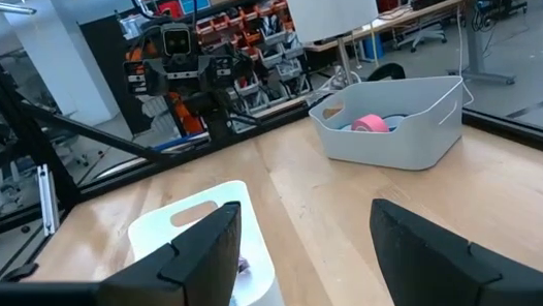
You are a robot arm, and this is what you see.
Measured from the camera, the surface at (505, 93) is 2.56 meters away.
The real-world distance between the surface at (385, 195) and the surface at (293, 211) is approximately 0.12 meters.
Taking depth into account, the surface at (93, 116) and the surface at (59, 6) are 1.53 meters apart.
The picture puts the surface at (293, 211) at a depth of 0.44 meters.
